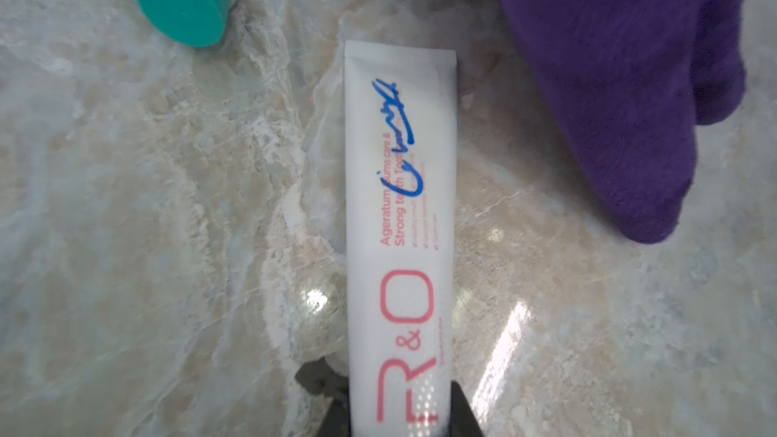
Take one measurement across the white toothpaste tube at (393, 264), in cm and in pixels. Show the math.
Actual span ≈ 2.9 cm
Edges: (347, 265), (453, 264)
Span in pixels = √((453 - 347)² + (265 - 264)²) = 106 px
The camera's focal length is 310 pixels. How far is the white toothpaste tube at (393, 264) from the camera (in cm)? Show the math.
Depth = focal length × actual span / span in pixels = 310 × 2.9 / 106 = 8.5 cm
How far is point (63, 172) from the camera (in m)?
0.106
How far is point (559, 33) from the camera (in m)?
0.072
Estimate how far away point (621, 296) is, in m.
0.119
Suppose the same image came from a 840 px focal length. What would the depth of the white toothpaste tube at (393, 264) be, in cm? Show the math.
Depth = focal length × actual span / span in pixels = 840 × 2.9 / 106 = 23.0 cm
